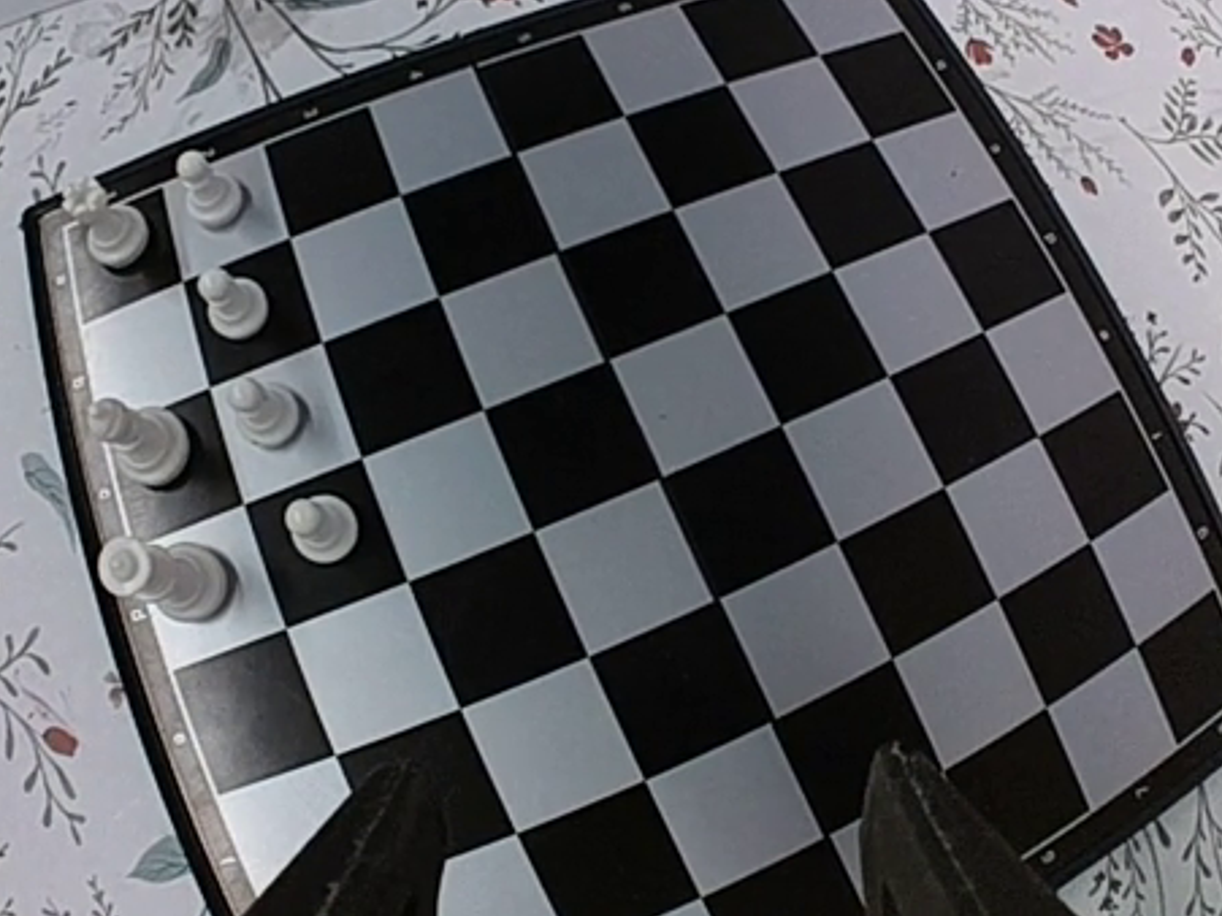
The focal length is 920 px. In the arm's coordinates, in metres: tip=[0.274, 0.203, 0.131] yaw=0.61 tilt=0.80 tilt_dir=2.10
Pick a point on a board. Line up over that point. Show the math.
Board: pixel (749, 440)
Going straight down, the gripper lands at: (606, 734)
Gap right in the picture ≈ 0.035 m
Gap up in the picture ≈ 0.069 m
Picture right, in the arm's axes = (cos(yaw), sin(yaw)) = (cos(0.61), sin(0.61)) = (0.820, 0.573)
Picture up, in the arm's axes = (-sin(yaw), cos(yaw)) = (-0.573, 0.820)
Move = gap right · picture right + gap up · picture up = 0.035 · (0.820, 0.573) + 0.069 · (-0.573, 0.820) = (-0.011, 0.077) m
New position = tip + move = (0.274, 0.203) + (-0.011, 0.077) = (0.263, 0.280) m
Length of the move = √((-0.011)² + 0.077²) = 0.078 m
Lined up before the move (within 0.02 m)? 0.078 ≥ 0.02, so no
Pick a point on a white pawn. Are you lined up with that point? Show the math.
White pawn: pixel (237, 299)
Going straight down, the gripper lands at: (606, 734)
Gap right in the picture ≈ -0.089 m
Gap up in the picture ≈ 0.099 m
Picture right, in the arm's axes = (cos(yaw), sin(yaw)) = (cos(0.61), sin(0.61)) = (0.820, 0.573)
Picture up, in the arm's axes = (-sin(yaw), cos(yaw)) = (-0.573, 0.820)
Move = gap right · picture right + gap up · picture up = -0.089 · (0.820, 0.573) + 0.099 · (-0.573, 0.820) = (-0.130, 0.030) m
New position = tip + move = (0.274, 0.203) + (-0.130, 0.030) = (0.144, 0.233) m
Length of the move = √((-0.130)² + 0.030²) = 0.133 m
Lined up (within 0.02 m)? 0.133 ≥ 0.02, so no
